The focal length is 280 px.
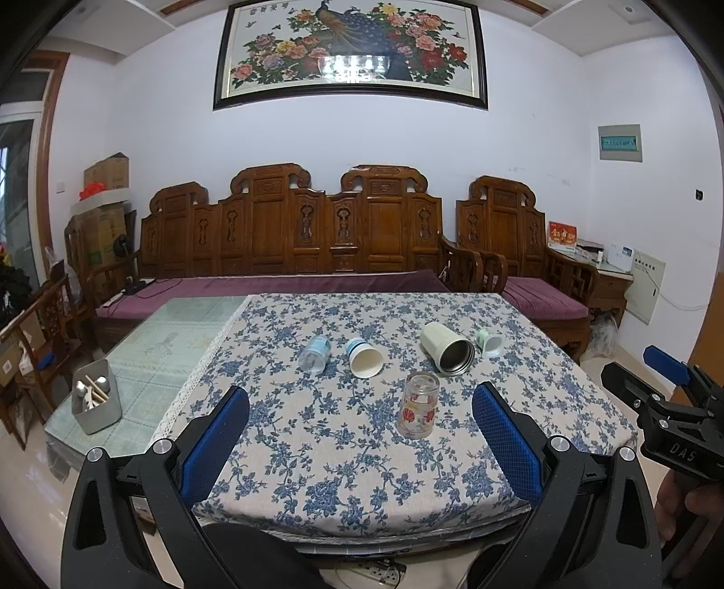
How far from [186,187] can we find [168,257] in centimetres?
50.1

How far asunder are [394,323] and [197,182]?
5.467 ft

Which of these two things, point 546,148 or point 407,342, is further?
point 546,148

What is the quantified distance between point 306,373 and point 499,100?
6.724 feet

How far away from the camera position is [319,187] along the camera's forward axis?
5.226 ft

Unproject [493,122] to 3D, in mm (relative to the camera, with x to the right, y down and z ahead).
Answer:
(893, -1249, 1416)

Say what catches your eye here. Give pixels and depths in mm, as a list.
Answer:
- table (171, 335): 721 mm
- small plastic bottle (315, 354): 584 mm
- white paper cup (365, 357): 581 mm
- small green-white cup (488, 341): 641 mm
- floral tablecloth (343, 443): 425 mm
- cream steel tumbler (447, 348): 605 mm

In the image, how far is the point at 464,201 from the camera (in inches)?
63.17

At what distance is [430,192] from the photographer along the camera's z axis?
1613 millimetres

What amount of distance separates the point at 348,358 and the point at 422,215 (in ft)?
4.203

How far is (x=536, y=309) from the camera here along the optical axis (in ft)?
3.798

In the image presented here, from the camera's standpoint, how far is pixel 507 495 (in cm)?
31.0

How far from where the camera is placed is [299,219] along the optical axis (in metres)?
1.600

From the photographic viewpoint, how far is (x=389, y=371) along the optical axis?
0.611 meters

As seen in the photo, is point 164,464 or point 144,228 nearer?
point 164,464

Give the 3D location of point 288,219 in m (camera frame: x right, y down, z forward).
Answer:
(-0.446, -0.540, 1.597)

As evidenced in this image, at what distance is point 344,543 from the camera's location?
302mm

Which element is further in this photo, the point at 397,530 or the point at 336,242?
the point at 336,242
